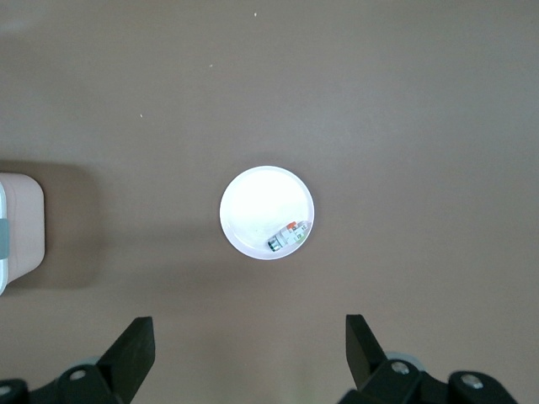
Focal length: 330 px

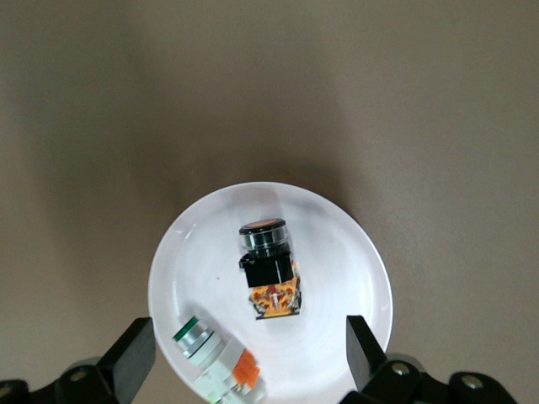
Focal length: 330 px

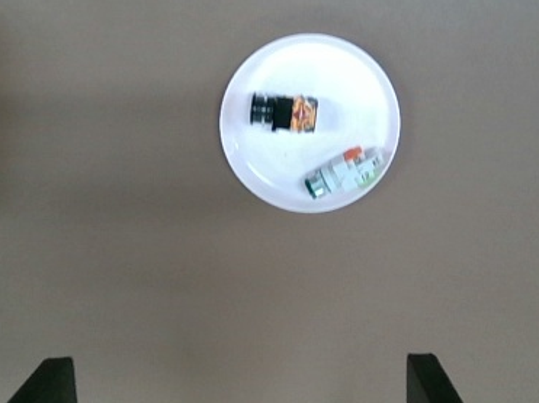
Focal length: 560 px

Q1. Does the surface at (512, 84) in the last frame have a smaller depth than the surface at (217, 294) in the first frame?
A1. Yes.

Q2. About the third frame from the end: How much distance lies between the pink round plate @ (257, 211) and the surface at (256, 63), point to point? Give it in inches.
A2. Roughly 11in.

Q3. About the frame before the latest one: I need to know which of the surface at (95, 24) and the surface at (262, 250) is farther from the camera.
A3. The surface at (95, 24).

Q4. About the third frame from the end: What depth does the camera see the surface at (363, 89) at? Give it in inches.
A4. Roughly 25in.

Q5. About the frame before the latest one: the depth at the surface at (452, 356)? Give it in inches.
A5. Roughly 9in.

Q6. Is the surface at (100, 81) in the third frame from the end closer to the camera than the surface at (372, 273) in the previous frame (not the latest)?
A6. No.

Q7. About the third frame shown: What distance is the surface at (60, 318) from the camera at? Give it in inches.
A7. Roughly 27in.

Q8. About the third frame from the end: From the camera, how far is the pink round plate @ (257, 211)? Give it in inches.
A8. Roughly 26in.

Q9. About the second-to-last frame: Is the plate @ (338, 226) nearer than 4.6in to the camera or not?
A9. No.

